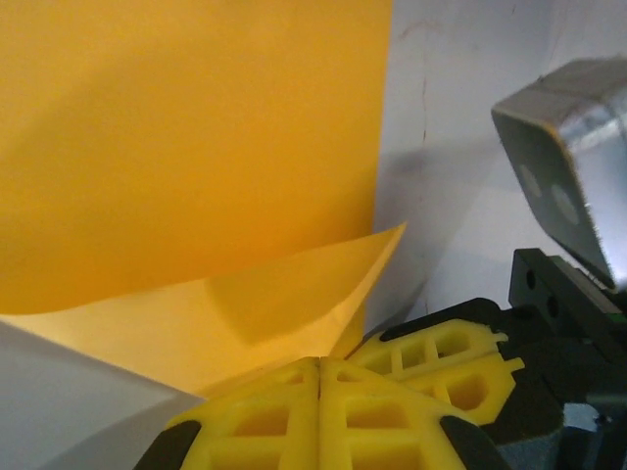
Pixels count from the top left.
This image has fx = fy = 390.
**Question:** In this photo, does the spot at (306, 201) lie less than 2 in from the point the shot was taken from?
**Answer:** no

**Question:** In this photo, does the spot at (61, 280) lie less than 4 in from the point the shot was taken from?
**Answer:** yes

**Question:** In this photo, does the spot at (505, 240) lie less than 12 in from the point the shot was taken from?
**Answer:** yes

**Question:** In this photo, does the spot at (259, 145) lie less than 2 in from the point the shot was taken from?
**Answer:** no

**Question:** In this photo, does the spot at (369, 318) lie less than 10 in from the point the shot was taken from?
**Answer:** yes

